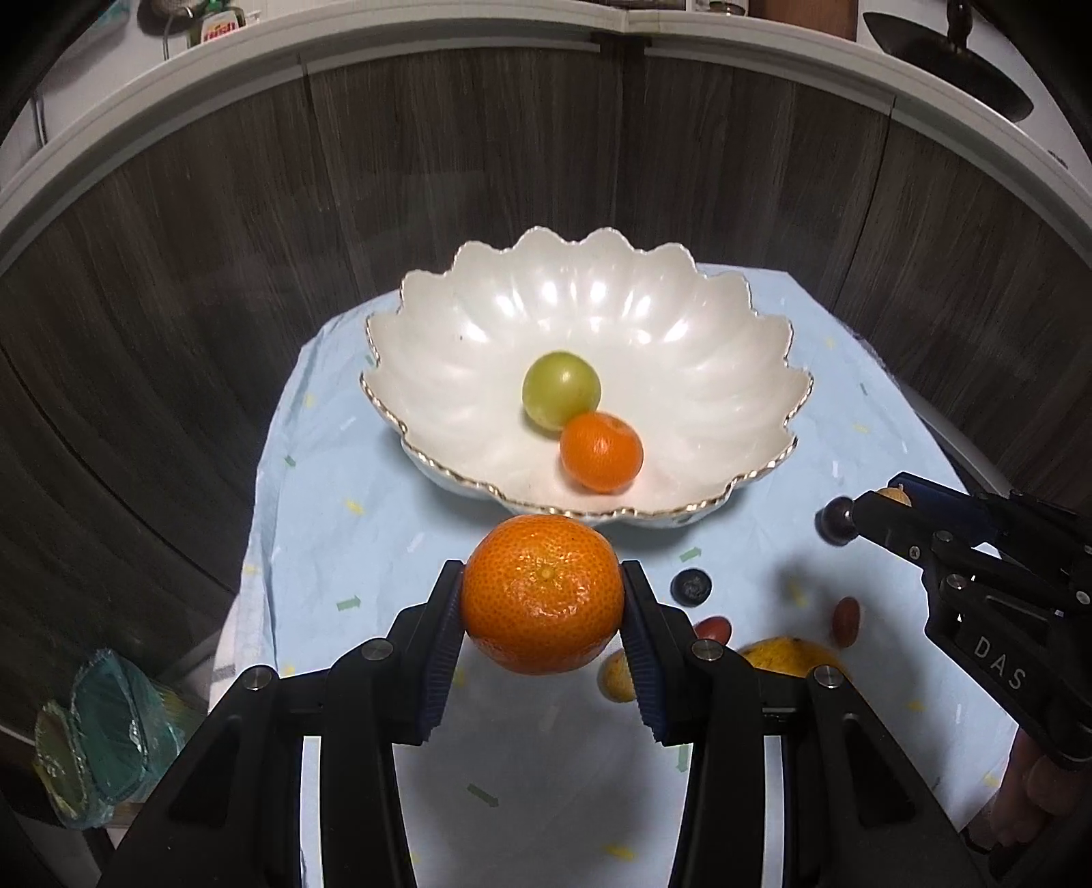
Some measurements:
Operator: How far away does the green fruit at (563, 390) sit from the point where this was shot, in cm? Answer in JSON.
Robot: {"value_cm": 23.8}
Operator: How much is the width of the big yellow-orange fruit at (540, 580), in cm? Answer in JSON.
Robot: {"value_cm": 4.0}
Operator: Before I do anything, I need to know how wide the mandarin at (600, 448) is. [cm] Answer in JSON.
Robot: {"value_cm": 4.6}
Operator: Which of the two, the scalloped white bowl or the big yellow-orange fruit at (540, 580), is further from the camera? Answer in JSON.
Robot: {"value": "scalloped white bowl"}
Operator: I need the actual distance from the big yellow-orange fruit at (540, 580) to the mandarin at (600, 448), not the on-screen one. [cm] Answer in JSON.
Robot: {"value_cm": 12.6}
